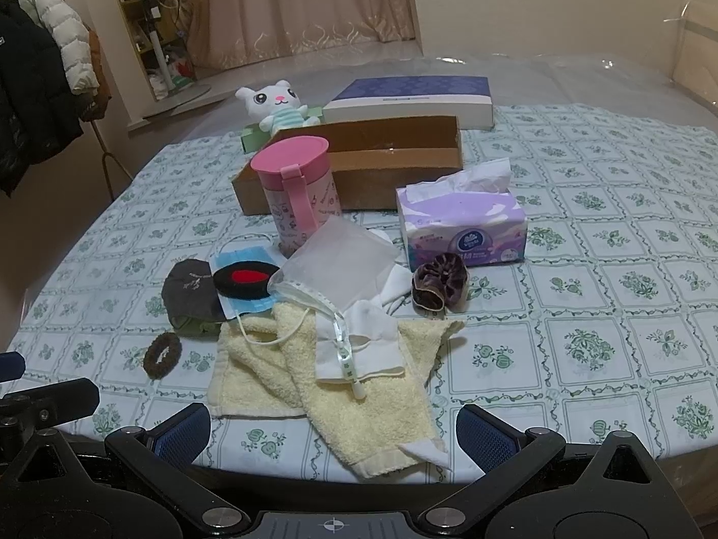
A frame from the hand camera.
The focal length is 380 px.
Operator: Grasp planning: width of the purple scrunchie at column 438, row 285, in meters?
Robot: 0.062 meters
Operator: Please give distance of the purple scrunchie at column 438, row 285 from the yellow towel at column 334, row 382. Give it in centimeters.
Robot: 13.6 centimeters
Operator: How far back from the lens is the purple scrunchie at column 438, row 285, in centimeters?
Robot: 35.5 centimeters
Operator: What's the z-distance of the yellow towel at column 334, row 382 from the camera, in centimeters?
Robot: 31.9 centimeters
